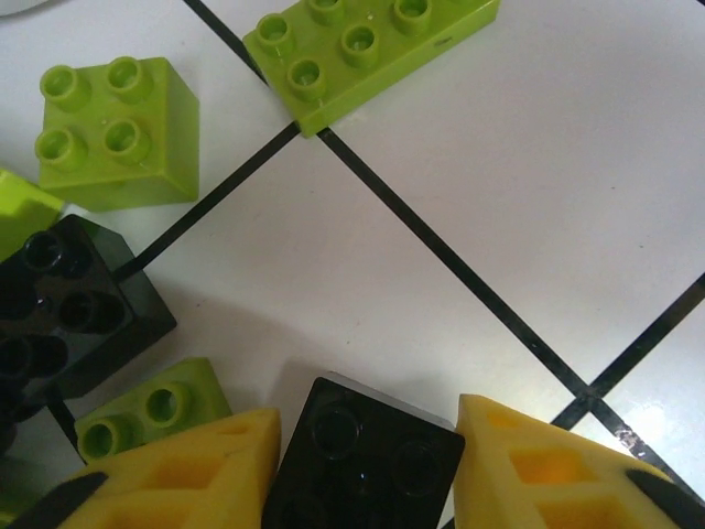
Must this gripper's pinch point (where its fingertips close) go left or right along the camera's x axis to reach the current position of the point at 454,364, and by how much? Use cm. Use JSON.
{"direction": "right", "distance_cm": 2.3}

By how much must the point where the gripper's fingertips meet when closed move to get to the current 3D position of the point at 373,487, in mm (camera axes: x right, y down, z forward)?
(3, 6, -14)

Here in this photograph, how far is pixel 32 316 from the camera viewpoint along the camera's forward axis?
9.4 centimetres

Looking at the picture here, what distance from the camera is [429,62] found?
0.392 ft

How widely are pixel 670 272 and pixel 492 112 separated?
58 mm

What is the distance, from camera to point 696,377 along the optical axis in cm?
9.7

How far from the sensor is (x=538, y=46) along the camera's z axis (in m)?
0.117

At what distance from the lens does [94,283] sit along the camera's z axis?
0.095 metres

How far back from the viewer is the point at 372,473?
3.16 inches

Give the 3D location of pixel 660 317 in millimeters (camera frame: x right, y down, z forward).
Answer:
(72, 12, 100)

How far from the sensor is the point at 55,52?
0.132 m

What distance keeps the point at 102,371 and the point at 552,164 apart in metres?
0.123

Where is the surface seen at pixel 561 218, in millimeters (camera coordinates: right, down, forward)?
(52, -12, 107)

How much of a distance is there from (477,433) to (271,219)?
71mm

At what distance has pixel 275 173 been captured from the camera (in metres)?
0.118

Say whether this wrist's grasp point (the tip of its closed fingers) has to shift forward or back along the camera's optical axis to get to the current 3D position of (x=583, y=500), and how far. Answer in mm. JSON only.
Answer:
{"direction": "back", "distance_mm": 36}

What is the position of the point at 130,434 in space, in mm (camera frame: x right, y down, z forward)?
(-49, 37, 96)

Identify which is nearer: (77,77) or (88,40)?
(77,77)

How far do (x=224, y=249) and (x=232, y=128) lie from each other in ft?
0.114

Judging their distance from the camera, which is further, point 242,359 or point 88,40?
point 88,40

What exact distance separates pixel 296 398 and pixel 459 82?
93mm

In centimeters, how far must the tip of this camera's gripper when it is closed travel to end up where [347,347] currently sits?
1.9

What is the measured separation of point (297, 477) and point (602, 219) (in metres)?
0.091

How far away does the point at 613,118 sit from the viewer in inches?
4.37
